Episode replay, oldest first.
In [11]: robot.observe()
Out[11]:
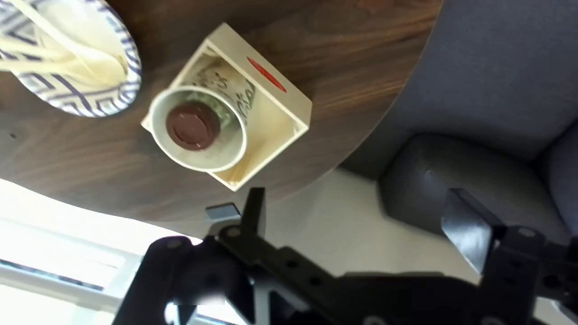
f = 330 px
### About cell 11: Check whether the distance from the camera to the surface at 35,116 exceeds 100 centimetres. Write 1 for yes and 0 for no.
0

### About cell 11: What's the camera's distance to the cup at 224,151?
32.4 centimetres

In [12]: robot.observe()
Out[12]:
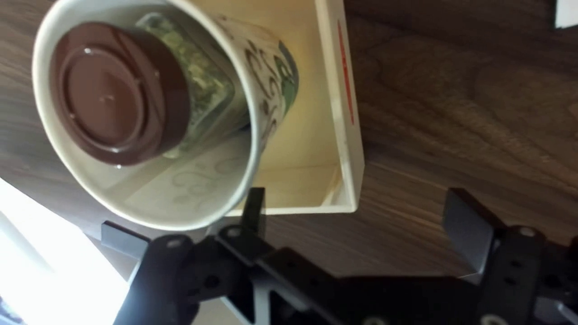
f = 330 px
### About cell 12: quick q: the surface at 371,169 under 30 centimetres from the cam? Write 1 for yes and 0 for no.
1

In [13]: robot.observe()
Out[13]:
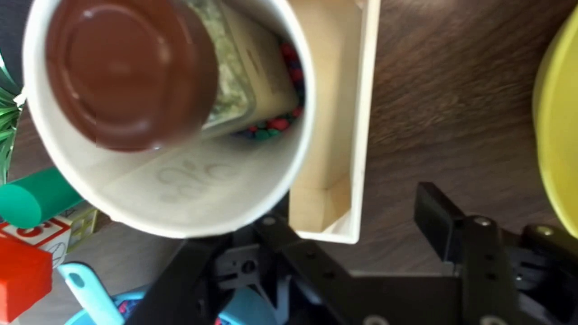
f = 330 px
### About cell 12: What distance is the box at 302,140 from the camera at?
22.3 centimetres

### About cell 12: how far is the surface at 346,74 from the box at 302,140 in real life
6.0 centimetres

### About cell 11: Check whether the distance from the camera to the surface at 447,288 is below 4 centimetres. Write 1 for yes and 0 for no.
0

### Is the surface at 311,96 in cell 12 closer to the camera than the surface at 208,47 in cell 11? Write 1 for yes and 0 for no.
1

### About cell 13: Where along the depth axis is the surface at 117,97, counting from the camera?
8.6 centimetres

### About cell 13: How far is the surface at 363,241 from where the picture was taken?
22.8 centimetres

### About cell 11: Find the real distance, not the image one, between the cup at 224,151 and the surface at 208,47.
9.9 centimetres

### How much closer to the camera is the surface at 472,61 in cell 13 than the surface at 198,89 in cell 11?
10.0 centimetres

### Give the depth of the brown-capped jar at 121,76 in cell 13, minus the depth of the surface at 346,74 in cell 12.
-9.3 centimetres

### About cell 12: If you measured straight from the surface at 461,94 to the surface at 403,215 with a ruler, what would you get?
8.9 centimetres

